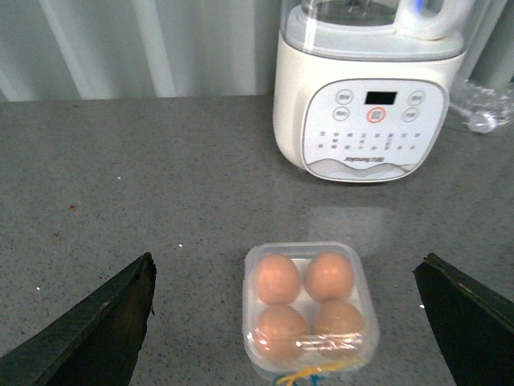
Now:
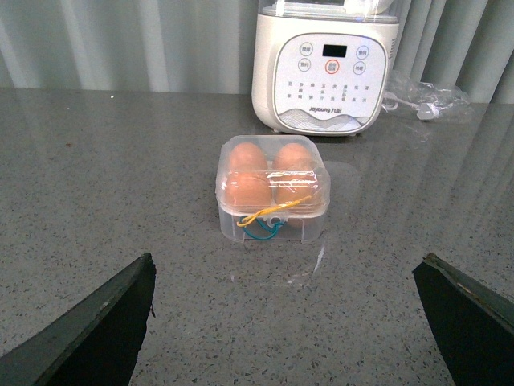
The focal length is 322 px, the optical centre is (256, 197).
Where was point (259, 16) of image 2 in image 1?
[282, 44]
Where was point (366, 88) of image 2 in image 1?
[417, 135]
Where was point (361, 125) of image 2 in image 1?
[406, 172]
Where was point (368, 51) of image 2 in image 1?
[423, 95]
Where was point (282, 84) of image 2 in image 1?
[312, 134]
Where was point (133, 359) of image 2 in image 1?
on the gripper
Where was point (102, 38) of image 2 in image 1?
[94, 40]
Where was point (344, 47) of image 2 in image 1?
[393, 94]
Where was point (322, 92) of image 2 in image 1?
[361, 141]
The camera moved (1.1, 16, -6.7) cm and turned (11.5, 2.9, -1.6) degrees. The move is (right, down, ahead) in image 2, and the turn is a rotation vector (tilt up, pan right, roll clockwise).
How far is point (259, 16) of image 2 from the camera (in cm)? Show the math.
Same point in image 1: (282, 44)
Lens distortion: small
Corrected for the turn = (282, 44) rotated by (-11.5, -2.9, 1.6) degrees = (267, 118)
Parallax in y = 118 - 16 = 102 px
Pixels from centre = 118 - 197 = -79 px
Depth = (focal length * move down - pixels from centre * move ahead) / parallax = (322 * 16 - (-79) * (-6.7)) / 102 = (5152 - 529.3) / 102 = 4622.7 / 102 = 45.3 cm
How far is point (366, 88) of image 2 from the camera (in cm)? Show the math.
Same point in image 1: (417, 135)
Lens distortion: small
Corrected for the turn = (417, 135) rotated by (-11.5, -2.9, 1.6) degrees = (395, 205)
Parallax in y = 205 - 88 = 117 px
Pixels from centre = 205 - 197 = 8 px
Depth = (focal length * move down - pixels from centre * move ahead) / parallax = (322 * 16 - 8 * (-6.7)) / 117 = (5152 - (-53.6)) / 117 = 5205.6 / 117 = 44.5 cm
